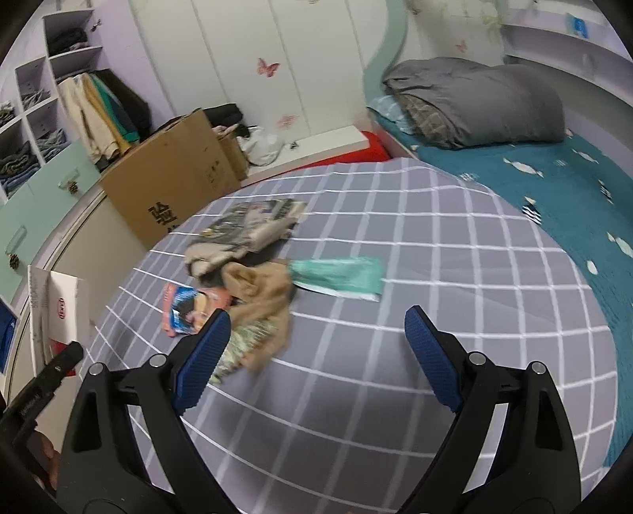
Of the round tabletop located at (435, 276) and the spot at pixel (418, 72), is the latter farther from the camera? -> yes
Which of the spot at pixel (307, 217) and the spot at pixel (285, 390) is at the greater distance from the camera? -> spot at pixel (307, 217)
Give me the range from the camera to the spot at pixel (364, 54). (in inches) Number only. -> 41.9
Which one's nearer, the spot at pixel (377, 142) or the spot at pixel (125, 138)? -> spot at pixel (125, 138)
